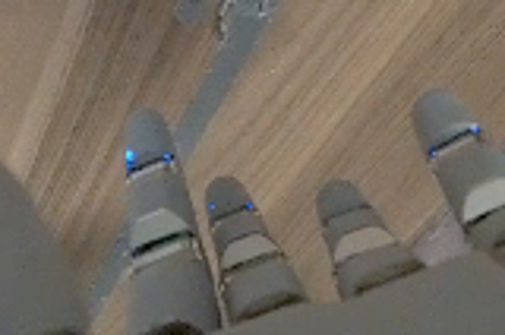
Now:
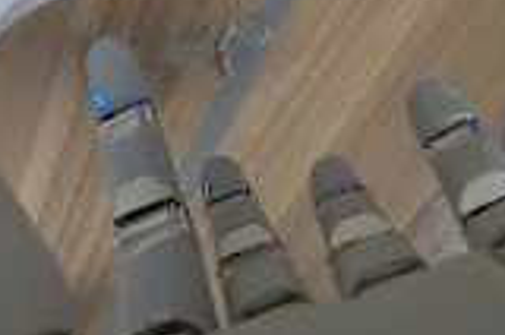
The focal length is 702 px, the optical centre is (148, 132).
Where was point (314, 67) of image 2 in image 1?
[309, 55]
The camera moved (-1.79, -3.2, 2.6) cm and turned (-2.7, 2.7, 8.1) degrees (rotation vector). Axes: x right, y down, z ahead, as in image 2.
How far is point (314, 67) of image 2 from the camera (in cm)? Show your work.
In image 1: (309, 55)
Lens distortion: small, but non-square pixels can throw off triangulation
Depth: about 30.2 cm
